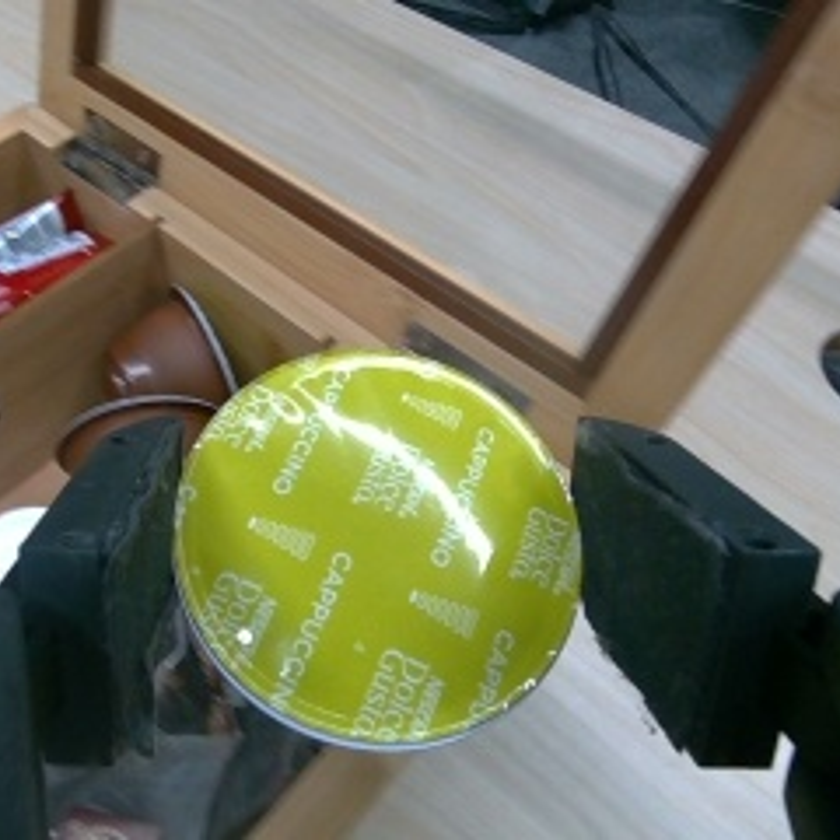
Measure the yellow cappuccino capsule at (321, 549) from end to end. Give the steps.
Physical span: about 4.5 cm
Endpoints: (176, 549), (579, 549)
Span in pixels = 579 - 176 = 403 px
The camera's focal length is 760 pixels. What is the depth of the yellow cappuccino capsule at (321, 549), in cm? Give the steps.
Depth = focal length * physical span / span in pixels = 760 * 4.5 / 403 = 8.5 cm
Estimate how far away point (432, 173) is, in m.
0.36
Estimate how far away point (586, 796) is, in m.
0.21
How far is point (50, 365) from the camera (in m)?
0.23
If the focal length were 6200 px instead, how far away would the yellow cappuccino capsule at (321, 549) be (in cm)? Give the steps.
Depth = focal length * physical span / span in pixels = 6200 * 4.5 / 403 = 69.2 cm
